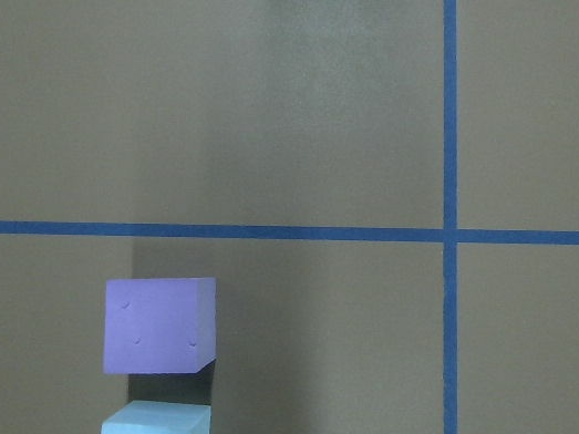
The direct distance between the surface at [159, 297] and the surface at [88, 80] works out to 0.202 m.
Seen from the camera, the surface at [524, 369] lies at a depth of 0.376 m.
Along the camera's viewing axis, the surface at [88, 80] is 0.420 m out.
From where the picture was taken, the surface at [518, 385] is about 0.375 m away.
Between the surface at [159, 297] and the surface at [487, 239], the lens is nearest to the surface at [159, 297].
